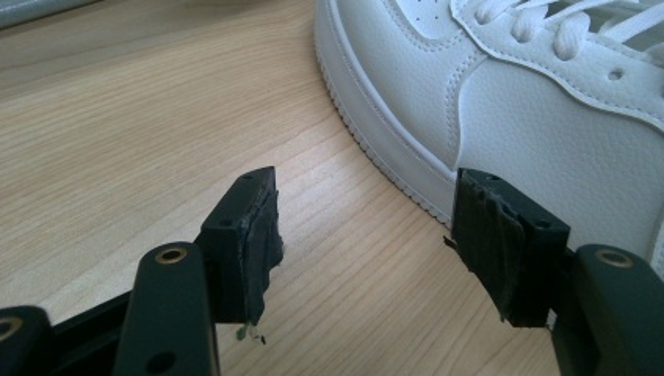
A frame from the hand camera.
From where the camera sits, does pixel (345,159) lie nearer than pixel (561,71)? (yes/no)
No.
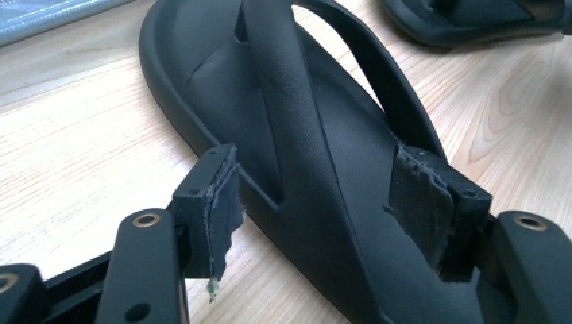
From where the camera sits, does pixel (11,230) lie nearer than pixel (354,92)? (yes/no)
Yes.
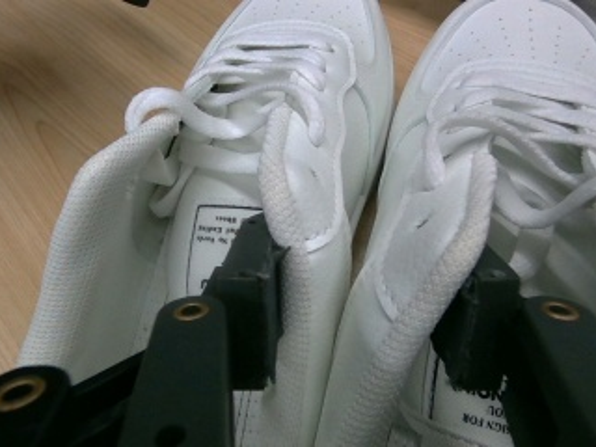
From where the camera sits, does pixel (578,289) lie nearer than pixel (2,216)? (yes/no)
Yes.
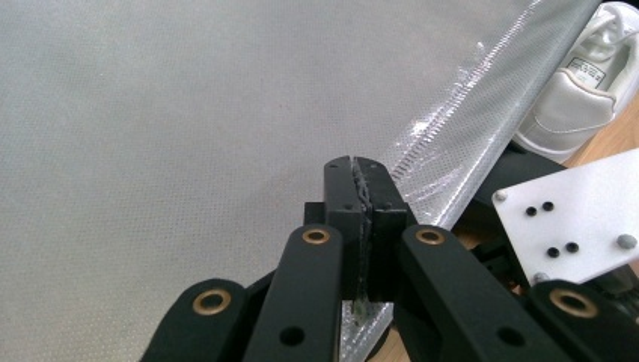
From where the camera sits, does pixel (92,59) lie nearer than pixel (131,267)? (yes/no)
No.
